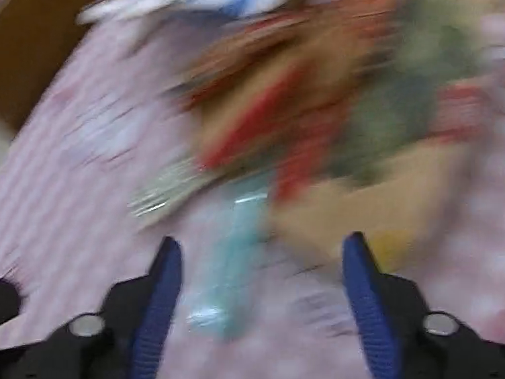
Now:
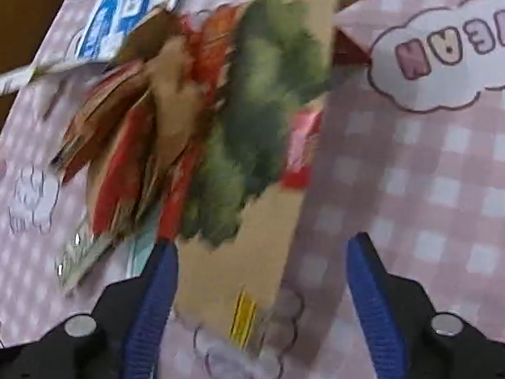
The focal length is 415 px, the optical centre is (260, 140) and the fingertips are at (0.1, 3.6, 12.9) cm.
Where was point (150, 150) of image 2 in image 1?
[294, 96]
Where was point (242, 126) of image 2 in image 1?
[391, 92]
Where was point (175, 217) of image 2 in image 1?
[307, 161]
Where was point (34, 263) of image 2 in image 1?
[97, 196]
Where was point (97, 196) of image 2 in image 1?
[220, 130]
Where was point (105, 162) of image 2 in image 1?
[234, 101]
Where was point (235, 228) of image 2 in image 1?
[368, 177]
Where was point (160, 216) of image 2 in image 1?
[284, 160]
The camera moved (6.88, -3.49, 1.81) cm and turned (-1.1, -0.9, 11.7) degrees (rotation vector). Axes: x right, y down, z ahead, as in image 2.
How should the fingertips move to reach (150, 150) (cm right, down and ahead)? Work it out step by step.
Match in image 1: (294, 96)
Lens distortion: small
Without the rotation = (294, 96) rotated by (1.1, 0.9, -11.7) degrees = (290, 81)
Shift in x = 290 - 150 = 140 px
Pixels from centre = 290 - 260 = 30 px
Depth = (focal length * move right - pixels from centre * move ahead) / shift = (415 * 6.88 - 30 * 1.81) / 140 = (2855.2 - 54.3) / 140 = 2800.9 / 140 = 20.0 cm
Right of the camera = (x - centre x) * depth / focal length = (150 - 260) * 20.0 / 415 = -5.3 cm
Down from the camera = (y - centre y) * depth / focal length = (150 - 140) * 20.0 / 415 = 0.5 cm
From the fingertips = (right, down, depth) - fingertips = (-5.3, 0.5, 20.0) - (0.1, 3.6, 12.9) = (-5.4, -3.1, 7.1) cm
Between the fingers? no
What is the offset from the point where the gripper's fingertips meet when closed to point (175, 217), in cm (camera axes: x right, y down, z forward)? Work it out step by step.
Match in image 1: (307, 161)
Lens distortion: small
Without the rotation = (307, 161) rotated by (1.1, 0.9, -11.7) degrees = (316, 142)
Shift in x = 316 - 175 = 141 px
Pixels from centre = 316 - 260 = 56 px
Depth = (focal length * move right - pixels from centre * move ahead) / shift = (415 * 6.88 - 56 * 1.81) / 141 = (2855.2 - 101.36) / 141 = 2753.84 / 141 = 19.5 cm
Right of the camera = (x - centre x) * depth / focal length = (175 - 260) * 19.5 / 415 = -4.0 cm
Down from the camera = (y - centre y) * depth / focal length = (217 - 140) * 19.5 / 415 = 3.6 cm
From the fingertips = (right, down, depth) - fingertips = (-4.0, 3.6, 19.5) - (0.1, 3.6, 12.9) = (-4.1, 0.0, 6.6) cm
Between the fingers? no
